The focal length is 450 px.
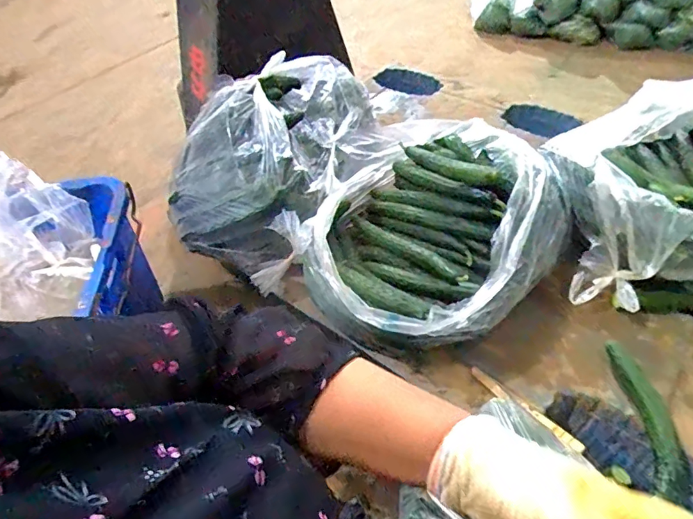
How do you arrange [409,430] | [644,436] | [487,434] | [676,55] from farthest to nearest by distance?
1. [676,55]
2. [644,436]
3. [409,430]
4. [487,434]

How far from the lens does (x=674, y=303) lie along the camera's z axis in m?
0.857

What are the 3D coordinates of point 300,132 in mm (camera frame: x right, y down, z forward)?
(-91, -252, 900)

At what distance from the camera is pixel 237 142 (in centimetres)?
81.5

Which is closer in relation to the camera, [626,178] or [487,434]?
[487,434]

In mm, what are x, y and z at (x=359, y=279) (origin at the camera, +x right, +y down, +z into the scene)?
(23, 34, 777)

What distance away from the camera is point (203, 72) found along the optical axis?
3.483ft

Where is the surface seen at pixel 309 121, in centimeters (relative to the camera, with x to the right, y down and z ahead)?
(-7.4, -27.6, 90.7)

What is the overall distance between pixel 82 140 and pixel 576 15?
2.109 meters

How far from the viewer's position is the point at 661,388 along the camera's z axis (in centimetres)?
75.3

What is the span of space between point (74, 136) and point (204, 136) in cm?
98.7

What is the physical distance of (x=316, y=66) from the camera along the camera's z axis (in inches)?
38.40

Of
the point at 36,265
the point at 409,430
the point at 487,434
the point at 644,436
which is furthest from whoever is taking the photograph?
the point at 36,265

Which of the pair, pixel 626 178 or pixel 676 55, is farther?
pixel 676 55

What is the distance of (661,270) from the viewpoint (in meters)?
0.790

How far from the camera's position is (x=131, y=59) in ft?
6.074

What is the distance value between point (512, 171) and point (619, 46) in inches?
68.79

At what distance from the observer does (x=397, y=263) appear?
2.842ft

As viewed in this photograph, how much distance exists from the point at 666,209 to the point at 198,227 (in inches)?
32.88

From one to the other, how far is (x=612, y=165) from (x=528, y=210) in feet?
0.600

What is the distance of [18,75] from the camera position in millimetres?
1477

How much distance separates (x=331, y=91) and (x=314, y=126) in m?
0.100

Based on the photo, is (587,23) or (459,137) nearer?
(459,137)
